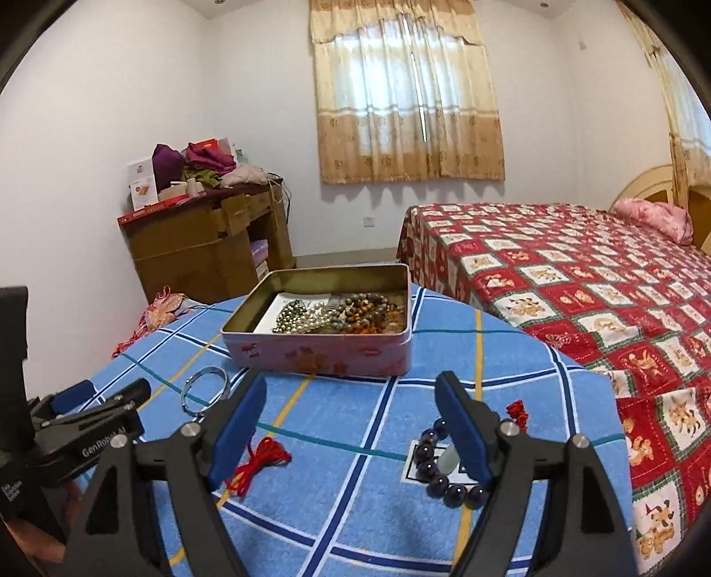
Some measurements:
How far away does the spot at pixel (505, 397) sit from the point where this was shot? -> 18.8 cm
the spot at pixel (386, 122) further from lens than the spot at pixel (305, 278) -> yes
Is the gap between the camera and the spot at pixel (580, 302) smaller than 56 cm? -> yes
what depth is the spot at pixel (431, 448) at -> 16.2 cm
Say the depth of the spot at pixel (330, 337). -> 23.7 cm
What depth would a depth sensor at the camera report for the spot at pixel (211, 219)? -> 102.0 cm
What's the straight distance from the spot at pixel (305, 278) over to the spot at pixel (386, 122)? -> 190.5 cm
